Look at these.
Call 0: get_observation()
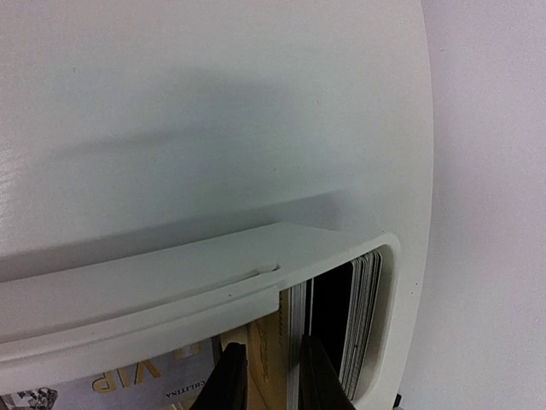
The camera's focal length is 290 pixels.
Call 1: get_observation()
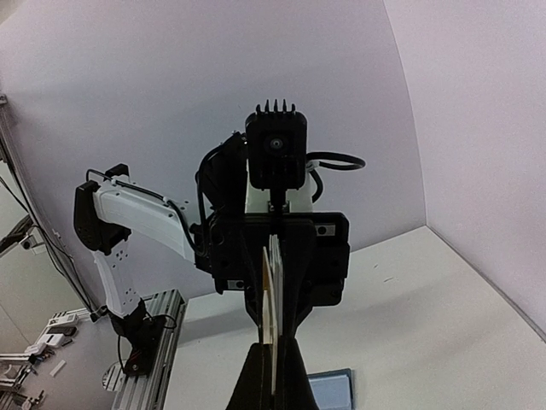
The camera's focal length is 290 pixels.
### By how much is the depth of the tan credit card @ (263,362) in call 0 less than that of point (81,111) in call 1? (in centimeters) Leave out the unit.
50

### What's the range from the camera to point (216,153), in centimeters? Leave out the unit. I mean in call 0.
12

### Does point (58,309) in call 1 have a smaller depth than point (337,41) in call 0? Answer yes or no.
no

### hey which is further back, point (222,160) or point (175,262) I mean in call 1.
point (175,262)

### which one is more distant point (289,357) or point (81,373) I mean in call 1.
point (81,373)

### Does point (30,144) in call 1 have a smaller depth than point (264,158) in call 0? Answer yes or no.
no

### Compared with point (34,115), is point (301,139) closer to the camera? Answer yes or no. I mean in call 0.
no

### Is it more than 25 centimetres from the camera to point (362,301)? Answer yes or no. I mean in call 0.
no

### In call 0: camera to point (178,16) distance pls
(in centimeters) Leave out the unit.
10

